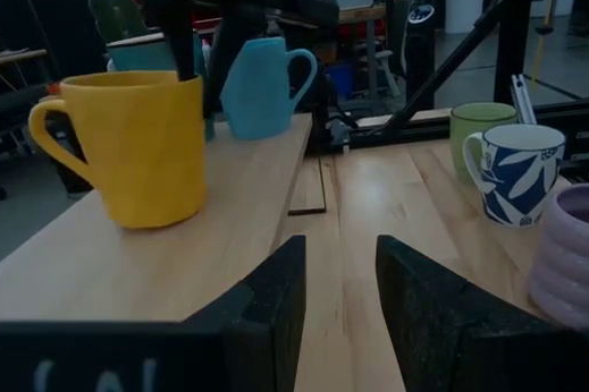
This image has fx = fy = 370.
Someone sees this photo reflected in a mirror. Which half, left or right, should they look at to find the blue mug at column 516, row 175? Left.
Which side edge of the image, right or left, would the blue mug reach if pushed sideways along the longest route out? Left.
